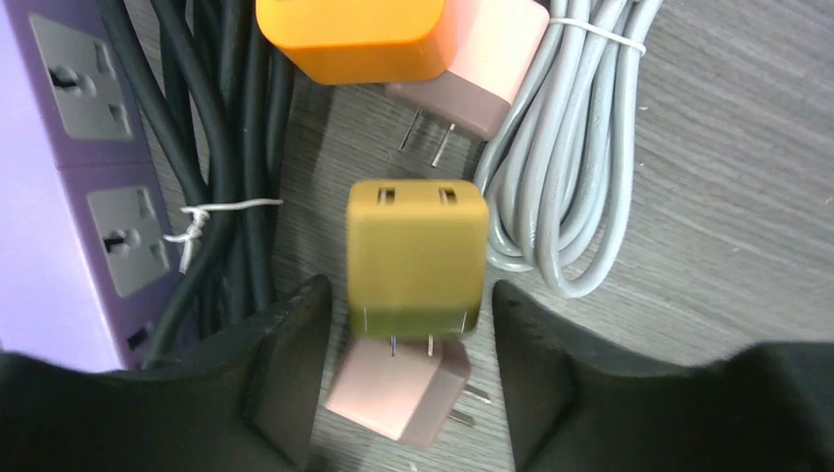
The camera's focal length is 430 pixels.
Q: Suppose the picture is rotated 360 degrees. Which side of the gripper would the power strip at (88,279) then be on, left or right? Answer in JSON.
A: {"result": "left"}
Q: To wedge a folded napkin into the gap between the power strip at (88,279) and the plug at (418,220), which side of the power strip at (88,279) should it go against, from the camera's view: left or right? Answer in JSON.
A: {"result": "right"}
